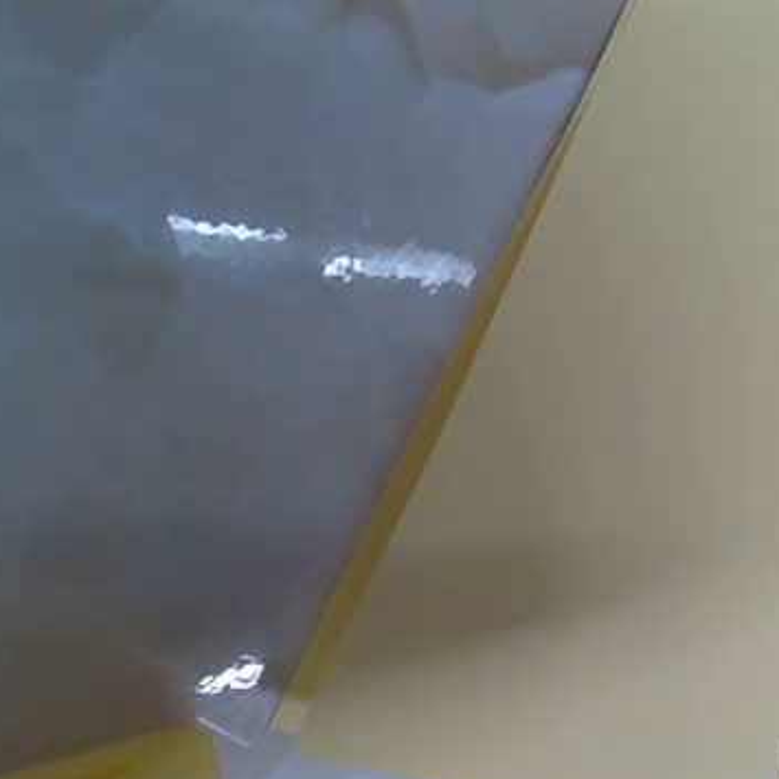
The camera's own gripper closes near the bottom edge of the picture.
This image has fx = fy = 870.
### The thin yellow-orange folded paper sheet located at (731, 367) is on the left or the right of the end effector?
right

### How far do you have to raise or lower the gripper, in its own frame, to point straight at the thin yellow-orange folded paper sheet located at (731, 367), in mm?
up by 31

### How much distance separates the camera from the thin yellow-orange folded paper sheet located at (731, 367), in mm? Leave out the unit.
121

